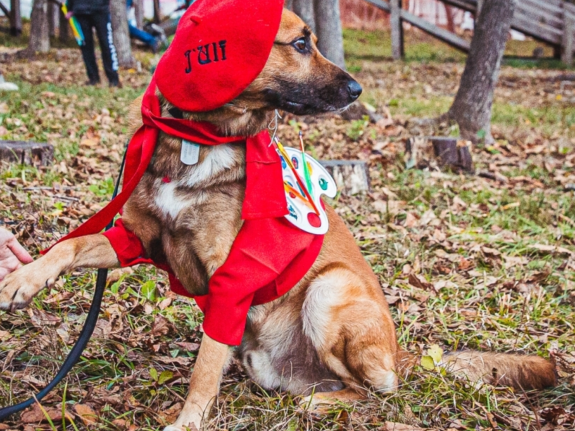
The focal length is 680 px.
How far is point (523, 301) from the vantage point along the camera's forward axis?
4325mm

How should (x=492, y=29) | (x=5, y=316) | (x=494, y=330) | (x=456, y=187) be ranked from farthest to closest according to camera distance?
1. (x=492, y=29)
2. (x=456, y=187)
3. (x=494, y=330)
4. (x=5, y=316)

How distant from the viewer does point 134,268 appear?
4.18 m

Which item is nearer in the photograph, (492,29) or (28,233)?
(28,233)

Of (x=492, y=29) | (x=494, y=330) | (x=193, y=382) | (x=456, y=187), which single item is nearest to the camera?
(x=193, y=382)

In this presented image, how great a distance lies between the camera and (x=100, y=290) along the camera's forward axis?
263 centimetres

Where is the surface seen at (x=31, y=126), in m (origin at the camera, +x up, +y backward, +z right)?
(0.89, -6.74, -2.56)

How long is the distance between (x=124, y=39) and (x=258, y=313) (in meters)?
10.7

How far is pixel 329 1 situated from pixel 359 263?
21.6 feet

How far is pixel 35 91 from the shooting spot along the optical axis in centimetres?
890

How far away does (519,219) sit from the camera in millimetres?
5739

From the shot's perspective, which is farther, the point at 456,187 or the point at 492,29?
the point at 492,29

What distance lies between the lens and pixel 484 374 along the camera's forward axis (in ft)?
10.2

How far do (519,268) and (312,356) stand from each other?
7.57 ft

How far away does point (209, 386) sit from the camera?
107 inches

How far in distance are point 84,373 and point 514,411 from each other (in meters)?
1.91

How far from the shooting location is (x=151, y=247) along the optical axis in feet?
9.35

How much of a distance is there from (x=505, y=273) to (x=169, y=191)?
2845 millimetres

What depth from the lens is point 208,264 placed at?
2.72 metres

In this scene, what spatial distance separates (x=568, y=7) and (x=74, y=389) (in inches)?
798

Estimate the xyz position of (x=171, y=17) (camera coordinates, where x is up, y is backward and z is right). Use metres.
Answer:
(5.87, -19.95, -3.43)

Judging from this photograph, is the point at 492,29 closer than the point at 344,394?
No

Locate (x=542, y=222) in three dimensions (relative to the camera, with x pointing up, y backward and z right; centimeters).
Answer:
(-6, -575, 215)
